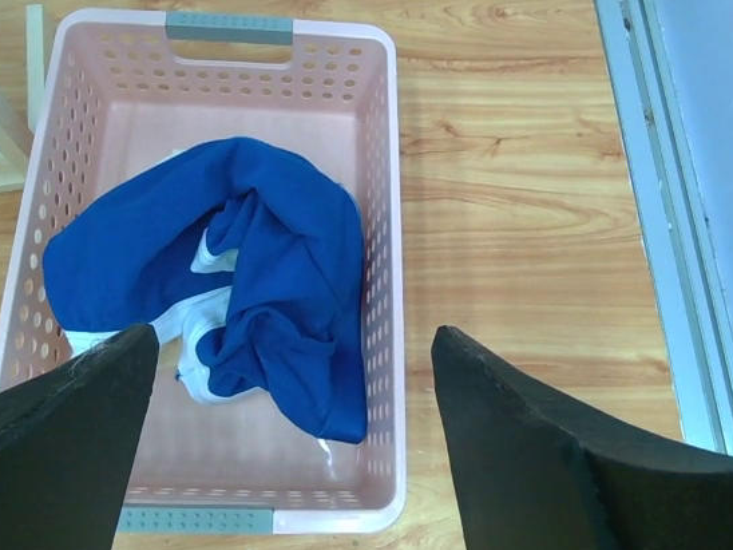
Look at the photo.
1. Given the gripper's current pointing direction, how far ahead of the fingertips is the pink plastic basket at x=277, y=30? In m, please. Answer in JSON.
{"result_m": 0.263}
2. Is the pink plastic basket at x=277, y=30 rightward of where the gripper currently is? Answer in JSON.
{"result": false}
